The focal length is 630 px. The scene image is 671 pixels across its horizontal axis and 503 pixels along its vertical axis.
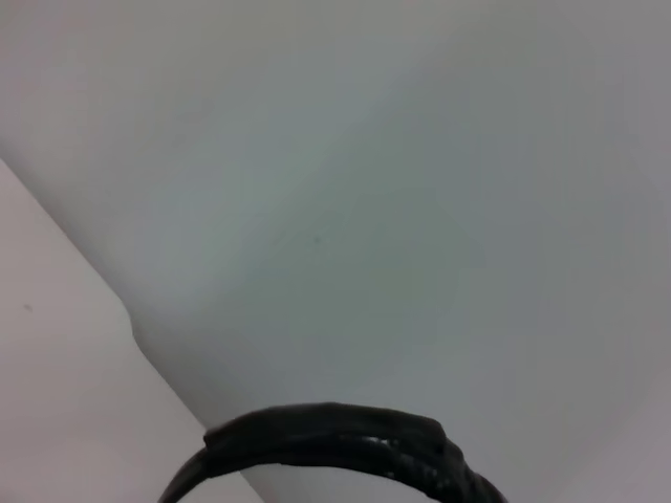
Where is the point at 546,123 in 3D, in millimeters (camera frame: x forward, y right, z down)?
(447, 143, -91)

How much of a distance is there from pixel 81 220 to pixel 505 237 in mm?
384

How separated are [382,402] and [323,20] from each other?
307 mm

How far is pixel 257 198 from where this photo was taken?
0.527m

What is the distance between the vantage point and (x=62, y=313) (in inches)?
18.93

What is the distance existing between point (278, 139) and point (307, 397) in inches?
8.27

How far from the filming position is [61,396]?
40.9cm

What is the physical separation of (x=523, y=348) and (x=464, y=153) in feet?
0.478

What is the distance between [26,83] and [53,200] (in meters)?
0.126

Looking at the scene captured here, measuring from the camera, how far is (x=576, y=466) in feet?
1.372

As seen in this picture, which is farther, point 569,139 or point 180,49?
point 180,49

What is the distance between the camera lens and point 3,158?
0.631 metres

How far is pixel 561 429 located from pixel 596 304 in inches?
3.37

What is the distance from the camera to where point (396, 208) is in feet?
1.579

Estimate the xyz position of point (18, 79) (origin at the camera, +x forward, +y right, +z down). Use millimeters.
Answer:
(635, -321, -173)

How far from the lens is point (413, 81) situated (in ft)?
1.597

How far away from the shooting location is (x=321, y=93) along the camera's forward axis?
514 millimetres

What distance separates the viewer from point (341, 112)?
0.507 metres

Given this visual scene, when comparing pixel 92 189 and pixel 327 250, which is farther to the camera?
pixel 92 189

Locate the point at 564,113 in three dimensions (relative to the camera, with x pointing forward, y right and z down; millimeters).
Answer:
(443, 154, -97)

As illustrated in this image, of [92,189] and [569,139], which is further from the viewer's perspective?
[92,189]
